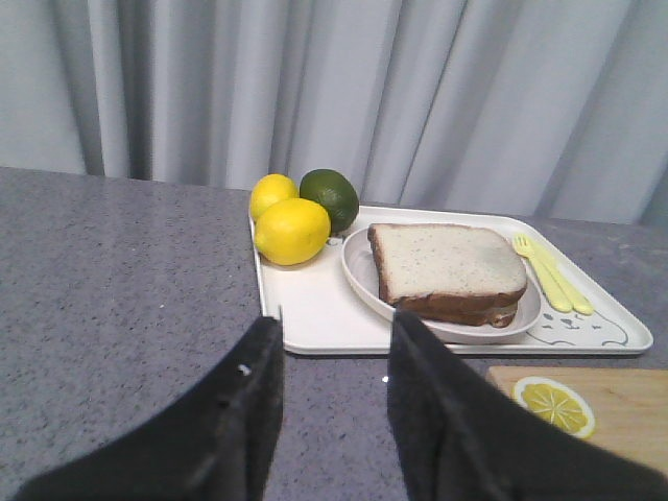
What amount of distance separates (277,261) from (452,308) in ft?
0.556

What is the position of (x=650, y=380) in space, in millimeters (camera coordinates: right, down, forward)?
(260, 126, 425)

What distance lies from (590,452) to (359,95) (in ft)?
1.958

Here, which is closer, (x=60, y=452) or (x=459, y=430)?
(x=459, y=430)

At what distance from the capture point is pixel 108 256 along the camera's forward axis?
0.477m

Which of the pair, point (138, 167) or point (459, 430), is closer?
point (459, 430)

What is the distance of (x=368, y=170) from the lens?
704mm

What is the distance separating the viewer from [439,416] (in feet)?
0.263

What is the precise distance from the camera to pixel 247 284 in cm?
47.4

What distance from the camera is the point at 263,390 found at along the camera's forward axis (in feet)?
0.297

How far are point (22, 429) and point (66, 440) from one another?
0.091 ft

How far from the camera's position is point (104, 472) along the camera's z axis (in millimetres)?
60

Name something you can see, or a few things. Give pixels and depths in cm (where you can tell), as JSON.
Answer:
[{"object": "bread", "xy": [447, 262], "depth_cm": 46.9}, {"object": "tray", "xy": [313, 314], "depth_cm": 44.7}, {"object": "plate", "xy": [360, 277]}]

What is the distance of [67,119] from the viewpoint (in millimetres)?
593

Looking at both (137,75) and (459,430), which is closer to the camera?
(459,430)

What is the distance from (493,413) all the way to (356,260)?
18.18 inches

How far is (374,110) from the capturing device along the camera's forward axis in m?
0.646

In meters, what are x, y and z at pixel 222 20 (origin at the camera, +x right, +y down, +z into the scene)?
(-0.130, -0.240, 0.597)
